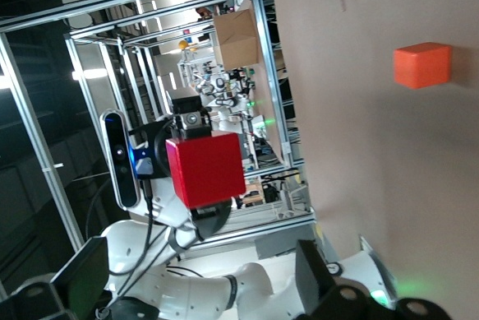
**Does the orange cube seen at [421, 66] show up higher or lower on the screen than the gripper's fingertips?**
higher

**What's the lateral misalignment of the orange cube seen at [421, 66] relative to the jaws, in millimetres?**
271 mm right

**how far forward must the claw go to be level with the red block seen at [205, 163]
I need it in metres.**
0.116 m

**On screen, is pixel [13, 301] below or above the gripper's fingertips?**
below

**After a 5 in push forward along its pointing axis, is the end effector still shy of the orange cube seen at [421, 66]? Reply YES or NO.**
YES

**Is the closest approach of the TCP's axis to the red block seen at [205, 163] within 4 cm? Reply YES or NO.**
YES

